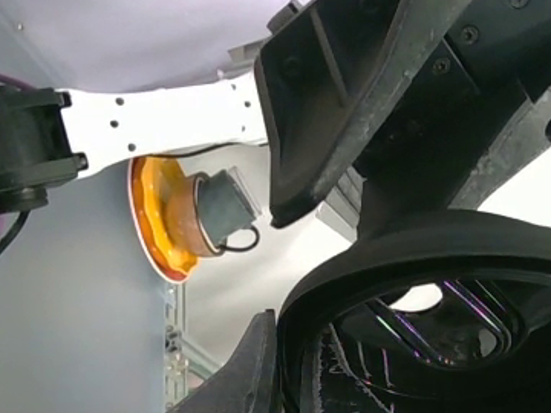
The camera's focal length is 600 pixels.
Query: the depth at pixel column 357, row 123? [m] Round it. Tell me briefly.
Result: Maybe 0.14 m.
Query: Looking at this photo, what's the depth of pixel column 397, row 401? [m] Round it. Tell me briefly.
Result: 0.16 m.
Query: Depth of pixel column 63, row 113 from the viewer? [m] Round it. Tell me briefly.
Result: 0.45 m or so.
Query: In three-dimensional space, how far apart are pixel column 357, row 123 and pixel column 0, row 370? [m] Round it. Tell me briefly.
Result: Just about 0.51 m.
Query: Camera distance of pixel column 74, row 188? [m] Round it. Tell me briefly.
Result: Roughly 0.74 m from the viewpoint.
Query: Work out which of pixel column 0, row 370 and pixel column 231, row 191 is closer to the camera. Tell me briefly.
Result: Pixel column 0, row 370, I think.
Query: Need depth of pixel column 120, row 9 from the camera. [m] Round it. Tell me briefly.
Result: Somewhere near 0.72 m.
